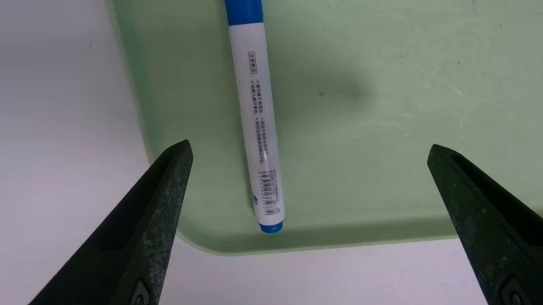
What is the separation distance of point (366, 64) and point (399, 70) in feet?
0.056

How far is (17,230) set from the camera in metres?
0.194

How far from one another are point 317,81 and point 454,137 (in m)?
0.081

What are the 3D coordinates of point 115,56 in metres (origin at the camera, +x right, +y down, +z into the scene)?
(-0.075, -0.046, 0.156)

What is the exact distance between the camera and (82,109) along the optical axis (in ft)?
0.545

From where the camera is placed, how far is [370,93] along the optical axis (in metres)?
0.159

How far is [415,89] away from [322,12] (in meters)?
0.060

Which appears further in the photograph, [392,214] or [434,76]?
[392,214]

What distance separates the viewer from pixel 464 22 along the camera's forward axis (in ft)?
0.480

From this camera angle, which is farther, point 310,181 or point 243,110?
point 310,181

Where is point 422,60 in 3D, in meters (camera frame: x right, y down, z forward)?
(0.073, -0.045, 0.153)

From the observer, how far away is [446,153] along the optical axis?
110 mm

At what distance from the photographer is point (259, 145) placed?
6.05 inches

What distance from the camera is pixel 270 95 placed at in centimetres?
14.9

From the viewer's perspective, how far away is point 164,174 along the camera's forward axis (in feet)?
0.333

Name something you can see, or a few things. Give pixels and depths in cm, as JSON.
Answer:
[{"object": "marker", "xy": [257, 117], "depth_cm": 14.9}]

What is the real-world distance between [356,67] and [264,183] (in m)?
0.073

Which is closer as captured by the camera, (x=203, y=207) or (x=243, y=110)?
(x=243, y=110)
